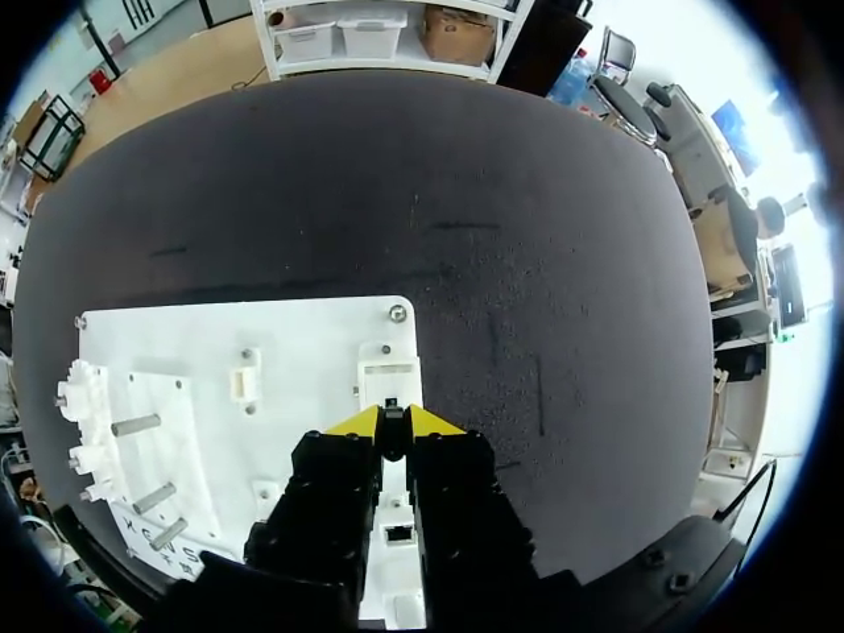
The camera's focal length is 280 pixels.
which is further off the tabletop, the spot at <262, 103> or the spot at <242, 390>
The spot at <242, 390>
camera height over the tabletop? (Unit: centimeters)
Around 15.8 cm
